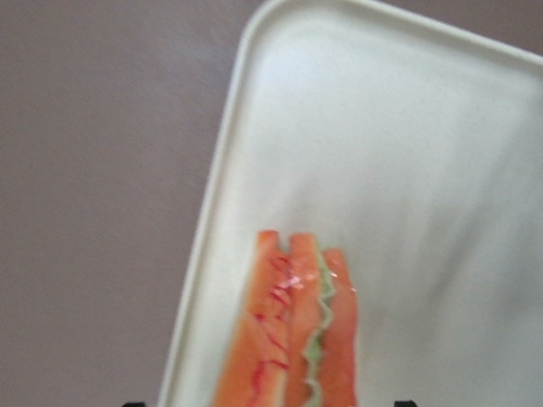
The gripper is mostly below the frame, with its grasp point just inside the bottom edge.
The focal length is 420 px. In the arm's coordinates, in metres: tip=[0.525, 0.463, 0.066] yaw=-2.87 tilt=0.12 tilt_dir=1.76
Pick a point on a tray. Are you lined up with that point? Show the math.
Tray: at (470, 218)
Where the gripper would land: (274, 405)
Gap right in the image ≈ 0.096 m
Gap up in the image ≈ 0.057 m
Image right, in the arm's axes = (cos(yaw), sin(yaw)) = (cos(-2.87), sin(-2.87)) = (-0.963, -0.268)
Image up, in the arm's axes = (-sin(yaw), cos(yaw)) = (0.268, -0.963)
Move = gap right * image right + gap up * image up = 0.096 * (-0.963, -0.268) + 0.057 * (0.268, -0.963) = (-0.077, -0.081) m
Goal = tip + move = (0.525, 0.463) + (-0.077, -0.081) = (0.448, 0.382) m
Length of the move = sqrt((-0.077)^2 + (-0.081)^2) = 0.112 m
Lined up (within 0.02 m)? 0.112 >= 0.02, so no
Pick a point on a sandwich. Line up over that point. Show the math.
Sandwich: at (291, 359)
Where the gripper would land: (274, 405)
Gap right in the image ≈ 0.007 m
Gap up in the image ≈ 0.020 m
Image right, in the arm's axes = (cos(yaw), sin(yaw)) = (cos(-2.87), sin(-2.87)) = (-0.963, -0.268)
Image up, in the arm's axes = (-sin(yaw), cos(yaw)) = (0.268, -0.963)
Move = gap right * image right + gap up * image up = 0.007 * (-0.963, -0.268) + 0.020 * (0.268, -0.963) = (-0.001, -0.021) m
Goal = tip + move = (0.525, 0.463) + (-0.001, -0.021) = (0.524, 0.442) m
Length of the move = sqrt((-0.001)^2 + (-0.021)^2) = 0.021 m
Lined up before moving (within 0.02 m)? 0.021 >= 0.02, so no
